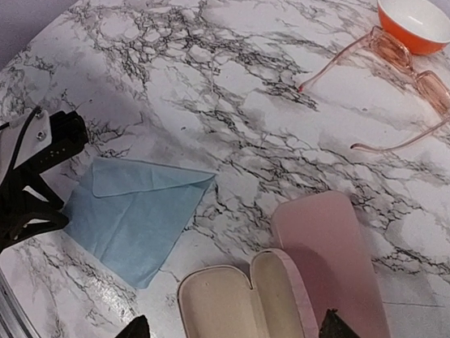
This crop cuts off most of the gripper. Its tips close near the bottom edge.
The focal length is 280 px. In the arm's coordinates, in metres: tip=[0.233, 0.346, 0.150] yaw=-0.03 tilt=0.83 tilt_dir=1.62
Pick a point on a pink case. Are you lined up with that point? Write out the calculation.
Pink case: pixel (316, 227)
Spot straight below the gripper: (247, 312)
Error right in the image ≈ 0.056 m
Error up in the image ≈ 0.064 m
Image right, in the arm's axes = (cos(yaw), sin(yaw)) = (cos(-0.03), sin(-0.03)) = (1.000, -0.030)
Image up, in the arm's axes = (-sin(yaw), cos(yaw)) = (0.030, 1.000)
Move = error right × image right + error up × image up = 0.056 × (1.000, -0.030) + 0.064 × (0.030, 1.000) = (0.058, 0.062) m
New position = tip + move = (0.233, 0.346) + (0.058, 0.062) = (0.291, 0.408) m
Length of the move = √(0.058² + 0.062²) = 0.085 m
Lined up (within 0.02 m)? 0.085 ≥ 0.02, so no
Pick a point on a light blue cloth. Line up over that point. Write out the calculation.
Light blue cloth: pixel (129, 209)
Spot straight below the gripper: (247, 312)
Error right in the image ≈ -0.114 m
Error up in the image ≈ 0.095 m
Image right, in the arm's axes = (cos(yaw), sin(yaw)) = (cos(-0.03), sin(-0.03)) = (1.000, -0.030)
Image up, in the arm's axes = (-sin(yaw), cos(yaw)) = (0.030, 1.000)
Move = error right × image right + error up × image up = -0.114 × (1.000, -0.030) + 0.095 × (0.030, 1.000) = (-0.111, 0.098) m
New position = tip + move = (0.233, 0.346) + (-0.111, 0.098) = (0.122, 0.444) m
Length of the move = √((-0.111)² + 0.098²) = 0.148 m
Lined up to begin with (within 0.02 m)? 0.148 ≥ 0.02, so no
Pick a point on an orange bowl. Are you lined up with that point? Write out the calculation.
Orange bowl: pixel (412, 19)
Spot straight below the gripper: (247, 312)
Error right in the image ≈ 0.256 m
Error up in the image ≈ 0.349 m
Image right, in the arm's axes = (cos(yaw), sin(yaw)) = (cos(-0.03), sin(-0.03)) = (1.000, -0.030)
Image up, in the arm's axes = (-sin(yaw), cos(yaw)) = (0.030, 1.000)
Move = error right × image right + error up × image up = 0.256 × (1.000, -0.030) + 0.349 × (0.030, 1.000) = (0.266, 0.341) m
New position = tip + move = (0.233, 0.346) + (0.266, 0.341) = (0.499, 0.687) m
Length of the move = √(0.266² + 0.341²) = 0.432 m
Lined up (within 0.02 m)? 0.432 ≥ 0.02, so no
